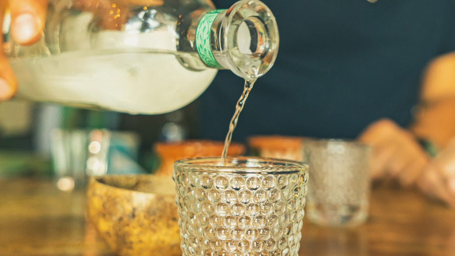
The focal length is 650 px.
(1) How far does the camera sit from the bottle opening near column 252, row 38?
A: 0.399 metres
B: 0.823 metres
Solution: A
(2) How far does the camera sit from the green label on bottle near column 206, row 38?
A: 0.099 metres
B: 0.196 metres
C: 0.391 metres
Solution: C
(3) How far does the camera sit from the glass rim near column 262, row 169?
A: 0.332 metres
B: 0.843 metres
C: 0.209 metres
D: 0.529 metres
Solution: A
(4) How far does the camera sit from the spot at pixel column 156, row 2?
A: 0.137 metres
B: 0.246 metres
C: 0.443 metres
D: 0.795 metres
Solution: C
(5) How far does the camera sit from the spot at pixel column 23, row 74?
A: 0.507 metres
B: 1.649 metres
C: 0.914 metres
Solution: A
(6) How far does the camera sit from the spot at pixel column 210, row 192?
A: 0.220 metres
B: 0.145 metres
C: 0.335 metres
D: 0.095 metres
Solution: C
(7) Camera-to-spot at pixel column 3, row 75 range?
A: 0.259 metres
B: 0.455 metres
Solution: B
